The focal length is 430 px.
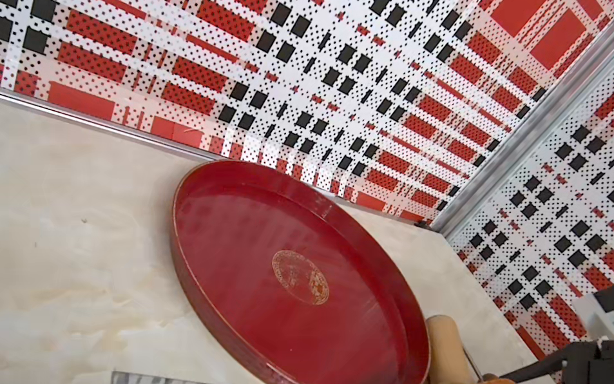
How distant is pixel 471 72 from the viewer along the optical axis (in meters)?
0.697

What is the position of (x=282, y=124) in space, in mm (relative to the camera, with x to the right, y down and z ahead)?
(-37, -88, 630)

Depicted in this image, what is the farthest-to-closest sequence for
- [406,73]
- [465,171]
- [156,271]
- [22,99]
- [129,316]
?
[465,171], [406,73], [22,99], [156,271], [129,316]

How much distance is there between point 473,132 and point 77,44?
2.033ft

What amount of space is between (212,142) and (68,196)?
0.261 m

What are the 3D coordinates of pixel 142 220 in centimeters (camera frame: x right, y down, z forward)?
(-14.8, 2.5, 38.0)

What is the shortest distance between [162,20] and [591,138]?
686 millimetres

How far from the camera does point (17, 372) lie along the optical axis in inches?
8.97

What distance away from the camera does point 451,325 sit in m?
0.486

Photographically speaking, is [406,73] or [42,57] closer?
[42,57]

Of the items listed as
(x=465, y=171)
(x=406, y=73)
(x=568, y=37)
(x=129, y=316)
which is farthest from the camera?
(x=465, y=171)

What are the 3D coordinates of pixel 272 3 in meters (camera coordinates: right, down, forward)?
(-0.041, -0.199, 0.518)

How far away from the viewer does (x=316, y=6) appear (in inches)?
21.26

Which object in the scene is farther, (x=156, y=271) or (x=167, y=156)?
(x=167, y=156)

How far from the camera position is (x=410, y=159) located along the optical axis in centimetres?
76.8

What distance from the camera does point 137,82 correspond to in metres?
0.512

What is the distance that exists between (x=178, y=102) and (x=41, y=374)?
373 millimetres

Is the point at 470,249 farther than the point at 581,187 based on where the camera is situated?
Yes

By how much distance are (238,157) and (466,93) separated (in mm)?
377

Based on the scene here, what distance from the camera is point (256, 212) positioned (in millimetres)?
496

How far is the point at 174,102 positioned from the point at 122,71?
0.230 ft

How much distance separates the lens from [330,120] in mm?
658

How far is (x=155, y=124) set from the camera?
21.57 inches
